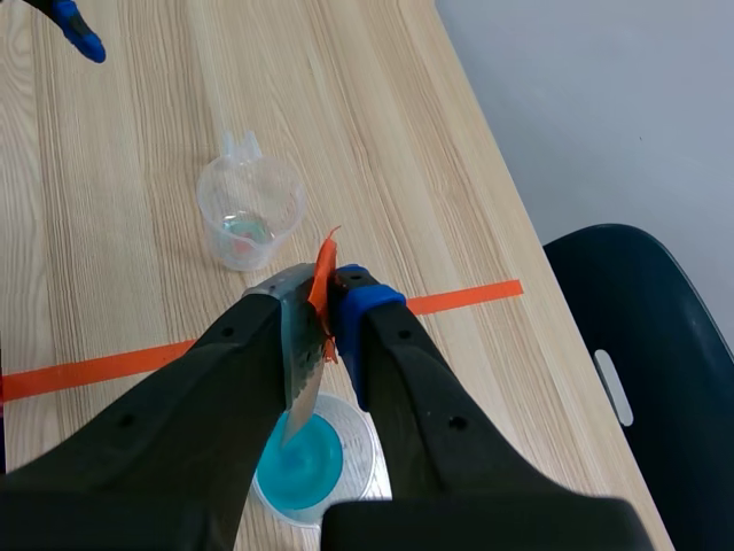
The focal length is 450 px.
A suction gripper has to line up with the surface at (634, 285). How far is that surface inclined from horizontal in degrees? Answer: Approximately 62 degrees
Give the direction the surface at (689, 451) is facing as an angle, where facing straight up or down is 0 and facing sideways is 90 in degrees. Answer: Approximately 68 degrees
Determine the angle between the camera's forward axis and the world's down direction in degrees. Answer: Approximately 30 degrees
